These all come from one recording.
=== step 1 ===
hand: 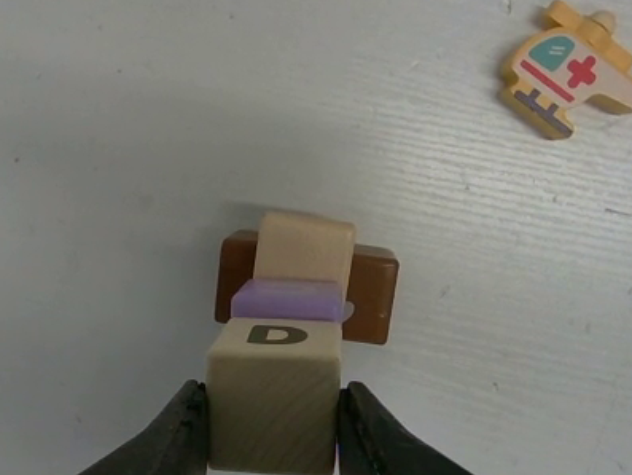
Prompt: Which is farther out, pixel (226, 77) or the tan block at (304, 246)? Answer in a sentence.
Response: Pixel (226, 77) is the more distant one.

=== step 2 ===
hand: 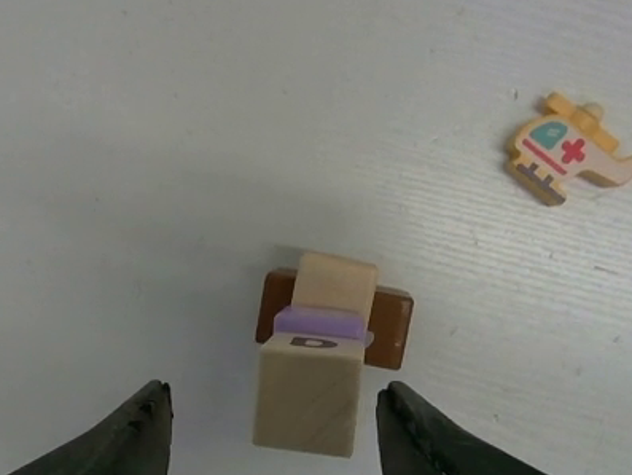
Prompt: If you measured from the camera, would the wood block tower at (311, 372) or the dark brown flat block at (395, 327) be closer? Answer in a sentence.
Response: The wood block tower is closest.

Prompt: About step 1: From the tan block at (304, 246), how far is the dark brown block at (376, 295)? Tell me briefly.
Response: Estimated: 0.03 m.

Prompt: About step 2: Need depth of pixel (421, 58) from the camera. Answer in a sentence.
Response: It's about 0.27 m away.

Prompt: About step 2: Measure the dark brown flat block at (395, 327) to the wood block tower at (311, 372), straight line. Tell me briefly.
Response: Close to 0.07 m.

